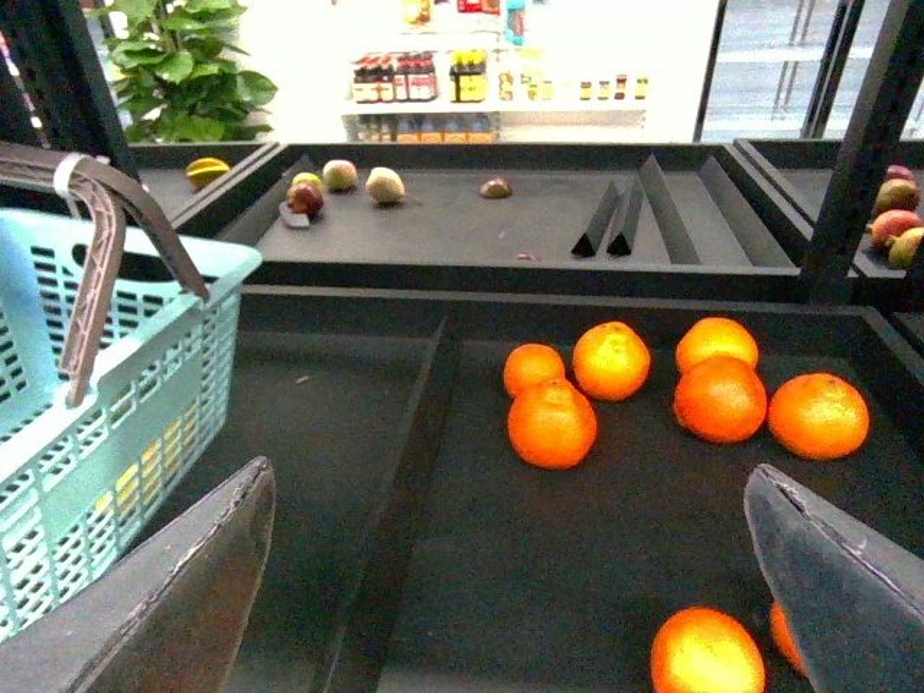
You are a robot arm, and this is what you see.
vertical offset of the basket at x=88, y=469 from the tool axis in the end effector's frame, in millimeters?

169mm down

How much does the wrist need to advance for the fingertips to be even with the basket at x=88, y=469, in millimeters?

192mm

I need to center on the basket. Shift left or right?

left

